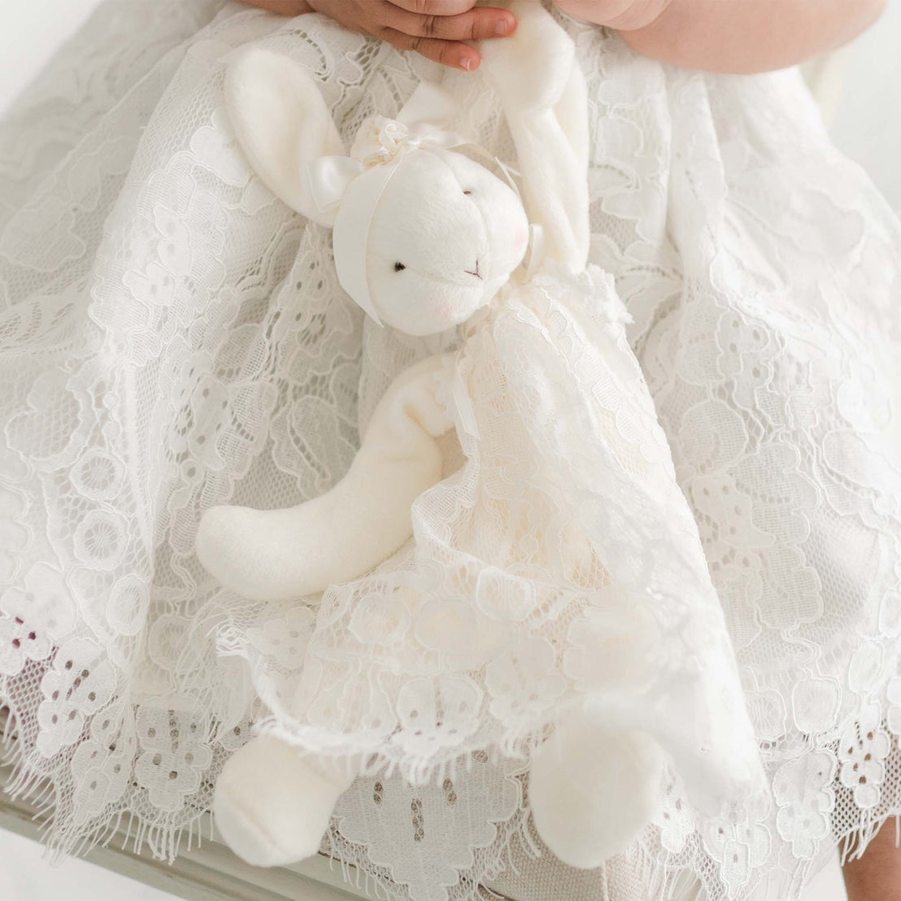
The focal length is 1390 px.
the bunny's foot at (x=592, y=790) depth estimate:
49.1 cm.
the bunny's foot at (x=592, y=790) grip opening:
5.0 cm.
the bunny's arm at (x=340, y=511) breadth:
3.6 cm.
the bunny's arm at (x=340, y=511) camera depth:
57.6 cm.
